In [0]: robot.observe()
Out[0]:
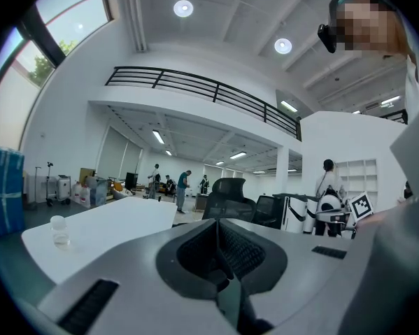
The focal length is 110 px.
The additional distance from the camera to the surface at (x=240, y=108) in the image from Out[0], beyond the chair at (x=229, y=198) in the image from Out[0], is 1.75 m.
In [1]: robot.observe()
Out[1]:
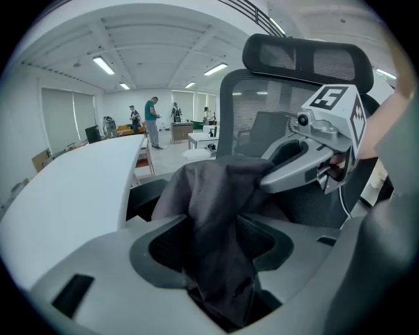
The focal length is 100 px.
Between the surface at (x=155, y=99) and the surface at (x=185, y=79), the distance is 2.58 m.
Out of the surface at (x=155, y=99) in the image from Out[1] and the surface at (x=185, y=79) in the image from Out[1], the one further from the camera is the surface at (x=185, y=79) in the image from Out[1].
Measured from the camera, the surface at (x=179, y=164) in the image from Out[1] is 2.17 m away.
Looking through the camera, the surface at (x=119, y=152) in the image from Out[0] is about 3.66 m away.
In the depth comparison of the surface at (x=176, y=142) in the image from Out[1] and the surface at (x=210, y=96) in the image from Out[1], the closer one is the surface at (x=176, y=142) in the image from Out[1].
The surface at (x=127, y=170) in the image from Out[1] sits 0.16 m from the camera.
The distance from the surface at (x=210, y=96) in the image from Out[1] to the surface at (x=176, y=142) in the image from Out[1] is 3.89 m.
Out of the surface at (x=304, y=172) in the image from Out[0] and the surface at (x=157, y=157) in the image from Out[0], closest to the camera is the surface at (x=304, y=172) in the image from Out[0].
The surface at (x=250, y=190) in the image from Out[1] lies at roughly 0.12 m from the camera.
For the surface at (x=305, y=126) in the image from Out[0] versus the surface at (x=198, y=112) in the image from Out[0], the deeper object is the surface at (x=305, y=126) in the image from Out[0].
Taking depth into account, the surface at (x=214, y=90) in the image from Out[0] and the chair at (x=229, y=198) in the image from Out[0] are 2.72 m apart.
